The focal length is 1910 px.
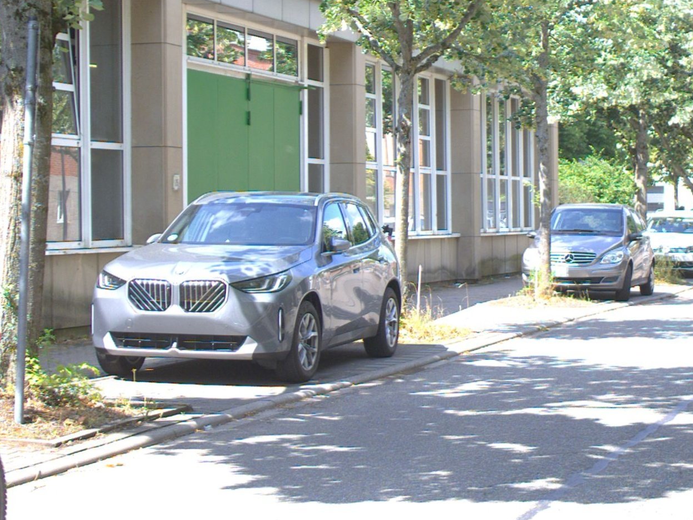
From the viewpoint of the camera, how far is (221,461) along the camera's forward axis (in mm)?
11788

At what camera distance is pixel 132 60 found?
23069 mm

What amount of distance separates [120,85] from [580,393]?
9378mm

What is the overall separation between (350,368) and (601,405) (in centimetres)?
381

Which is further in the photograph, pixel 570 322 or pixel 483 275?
pixel 483 275

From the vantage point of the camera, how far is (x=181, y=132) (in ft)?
75.5

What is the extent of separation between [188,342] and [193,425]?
9.27 ft

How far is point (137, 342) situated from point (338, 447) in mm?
4311

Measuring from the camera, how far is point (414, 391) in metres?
16.3

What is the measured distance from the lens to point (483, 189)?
37535 mm

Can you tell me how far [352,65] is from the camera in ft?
99.2

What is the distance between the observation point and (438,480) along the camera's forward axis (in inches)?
426

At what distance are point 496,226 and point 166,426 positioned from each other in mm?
27593

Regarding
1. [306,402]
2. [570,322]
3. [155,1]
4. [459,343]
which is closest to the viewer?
[306,402]

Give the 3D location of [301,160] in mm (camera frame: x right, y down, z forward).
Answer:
(-677, -1479, 28500)

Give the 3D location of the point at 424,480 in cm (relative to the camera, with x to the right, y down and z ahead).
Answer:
(45, 124, 1084)

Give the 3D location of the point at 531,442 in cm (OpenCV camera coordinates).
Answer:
(121, 118, 1246)

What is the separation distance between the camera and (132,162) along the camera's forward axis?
23008 millimetres

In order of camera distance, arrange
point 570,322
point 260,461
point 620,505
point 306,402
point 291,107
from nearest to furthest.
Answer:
1. point 620,505
2. point 260,461
3. point 306,402
4. point 570,322
5. point 291,107

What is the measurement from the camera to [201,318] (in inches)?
631

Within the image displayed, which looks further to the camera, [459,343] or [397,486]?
[459,343]

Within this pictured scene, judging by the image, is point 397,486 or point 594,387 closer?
point 397,486

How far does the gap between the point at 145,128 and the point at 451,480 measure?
12947 mm
